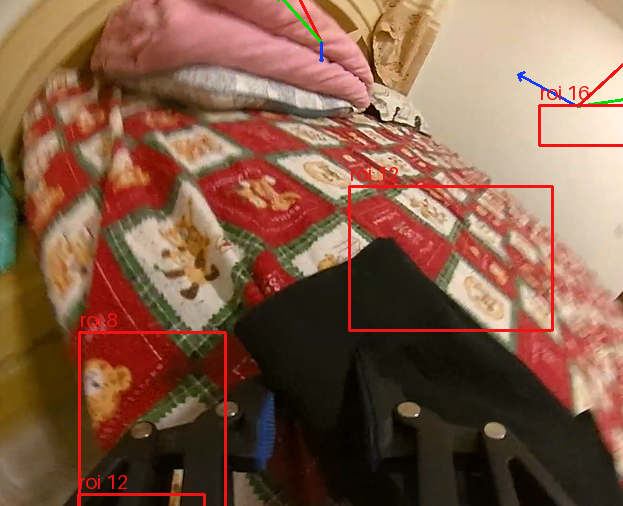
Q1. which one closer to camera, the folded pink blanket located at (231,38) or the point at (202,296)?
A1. The point at (202,296).

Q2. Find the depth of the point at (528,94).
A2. Approx. 147.9 cm.

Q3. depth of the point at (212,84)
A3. Approx. 29.8 cm.

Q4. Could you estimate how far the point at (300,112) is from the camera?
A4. Approx. 47.3 cm.

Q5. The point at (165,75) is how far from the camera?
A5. Approx. 29.2 cm.

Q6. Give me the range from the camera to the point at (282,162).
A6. Approx. 27.3 cm.

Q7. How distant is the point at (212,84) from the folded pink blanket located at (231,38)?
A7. Approx. 7.7 cm.

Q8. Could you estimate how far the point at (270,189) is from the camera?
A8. Approx. 22.9 cm.

